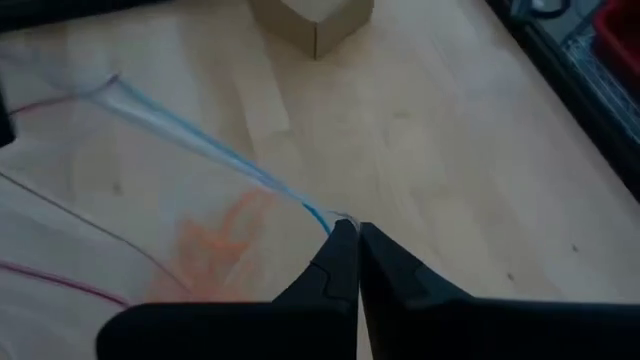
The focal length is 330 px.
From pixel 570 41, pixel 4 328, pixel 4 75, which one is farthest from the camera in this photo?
pixel 570 41

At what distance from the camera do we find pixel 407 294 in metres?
0.061

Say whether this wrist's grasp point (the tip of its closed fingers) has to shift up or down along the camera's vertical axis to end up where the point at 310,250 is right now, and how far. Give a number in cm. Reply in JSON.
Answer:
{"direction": "down", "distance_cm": 4.3}

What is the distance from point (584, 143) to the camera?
0.343 metres

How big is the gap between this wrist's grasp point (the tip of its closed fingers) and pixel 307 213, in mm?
195

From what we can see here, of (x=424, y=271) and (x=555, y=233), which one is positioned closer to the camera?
(x=424, y=271)

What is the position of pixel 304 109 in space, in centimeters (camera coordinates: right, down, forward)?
(-2.0, -7.7, 34.8)

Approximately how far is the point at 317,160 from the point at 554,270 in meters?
0.238

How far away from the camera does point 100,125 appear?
13.06 inches

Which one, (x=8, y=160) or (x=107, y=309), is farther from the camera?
(x=8, y=160)

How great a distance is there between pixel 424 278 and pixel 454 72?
367 millimetres

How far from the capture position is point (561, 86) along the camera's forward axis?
36.1 cm

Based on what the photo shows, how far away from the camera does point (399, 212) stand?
30.5 cm

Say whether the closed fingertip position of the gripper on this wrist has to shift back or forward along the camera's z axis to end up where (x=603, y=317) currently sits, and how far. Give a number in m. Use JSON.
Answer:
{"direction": "back", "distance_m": 0.074}

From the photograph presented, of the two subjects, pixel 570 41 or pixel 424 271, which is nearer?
pixel 424 271

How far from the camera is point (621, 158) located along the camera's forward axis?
1.062ft

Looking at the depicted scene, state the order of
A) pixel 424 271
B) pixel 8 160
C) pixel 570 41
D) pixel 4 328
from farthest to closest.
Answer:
pixel 570 41
pixel 8 160
pixel 4 328
pixel 424 271

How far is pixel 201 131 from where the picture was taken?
0.333 meters

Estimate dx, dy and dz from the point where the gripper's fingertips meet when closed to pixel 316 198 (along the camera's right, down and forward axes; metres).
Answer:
(-0.017, -0.002, 0.199)

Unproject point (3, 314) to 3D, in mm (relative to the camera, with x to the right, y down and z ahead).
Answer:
(-257, 107, 259)

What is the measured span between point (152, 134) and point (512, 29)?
0.437m

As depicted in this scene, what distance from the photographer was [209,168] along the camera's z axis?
317 millimetres

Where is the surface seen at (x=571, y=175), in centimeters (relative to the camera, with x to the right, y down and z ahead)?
(25.2, -0.6, 32.7)

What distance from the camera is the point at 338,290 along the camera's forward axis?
62mm

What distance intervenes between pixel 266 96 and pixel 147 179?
14.6 cm

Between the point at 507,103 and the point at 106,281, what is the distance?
434 mm

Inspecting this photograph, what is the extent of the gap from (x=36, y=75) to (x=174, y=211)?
23.7 centimetres
